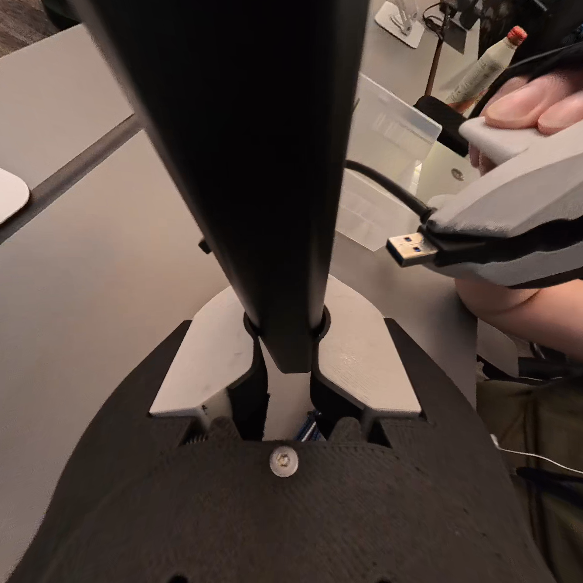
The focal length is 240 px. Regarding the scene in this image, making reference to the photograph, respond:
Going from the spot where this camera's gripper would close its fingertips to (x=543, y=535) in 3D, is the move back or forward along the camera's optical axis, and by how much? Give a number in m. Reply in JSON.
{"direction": "forward", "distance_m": 0.143}

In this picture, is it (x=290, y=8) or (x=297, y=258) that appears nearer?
(x=290, y=8)

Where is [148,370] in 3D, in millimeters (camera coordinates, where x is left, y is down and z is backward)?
(43, 24, -73)

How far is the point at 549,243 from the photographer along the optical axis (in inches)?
3.76

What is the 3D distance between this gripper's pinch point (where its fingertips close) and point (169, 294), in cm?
18.0

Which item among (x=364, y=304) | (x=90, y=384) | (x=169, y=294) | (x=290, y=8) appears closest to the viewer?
(x=290, y=8)

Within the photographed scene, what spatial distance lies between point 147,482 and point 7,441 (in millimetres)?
252

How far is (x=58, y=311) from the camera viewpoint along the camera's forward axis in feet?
0.753

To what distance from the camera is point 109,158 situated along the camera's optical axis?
0.303m

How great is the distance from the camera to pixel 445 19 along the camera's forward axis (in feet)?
3.173

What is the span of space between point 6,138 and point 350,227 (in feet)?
1.378

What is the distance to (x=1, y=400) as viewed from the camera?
0.197 metres

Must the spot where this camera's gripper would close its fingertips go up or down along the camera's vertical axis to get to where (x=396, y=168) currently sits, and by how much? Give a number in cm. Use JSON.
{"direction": "up", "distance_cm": 21.7}

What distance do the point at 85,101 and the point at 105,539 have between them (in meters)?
0.471

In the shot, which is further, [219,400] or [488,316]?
[488,316]

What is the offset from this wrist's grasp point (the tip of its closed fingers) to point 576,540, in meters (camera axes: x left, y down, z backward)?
(-0.310, 0.280, -0.122)

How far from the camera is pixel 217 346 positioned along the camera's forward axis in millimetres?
82

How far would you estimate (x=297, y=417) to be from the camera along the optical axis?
0.853ft

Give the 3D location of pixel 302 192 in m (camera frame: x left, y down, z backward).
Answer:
(-0.002, -0.014, -0.035)

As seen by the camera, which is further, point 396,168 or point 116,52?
point 396,168

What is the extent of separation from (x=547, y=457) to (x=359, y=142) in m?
0.539

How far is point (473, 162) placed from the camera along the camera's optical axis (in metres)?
0.151

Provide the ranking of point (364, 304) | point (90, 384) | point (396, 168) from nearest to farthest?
point (364, 304) < point (90, 384) < point (396, 168)

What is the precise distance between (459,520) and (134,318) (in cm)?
27.8

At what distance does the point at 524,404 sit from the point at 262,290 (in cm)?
54.1

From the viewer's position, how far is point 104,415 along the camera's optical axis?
6.2cm

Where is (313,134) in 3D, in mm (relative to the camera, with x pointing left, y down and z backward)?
(-3, -19, -29)
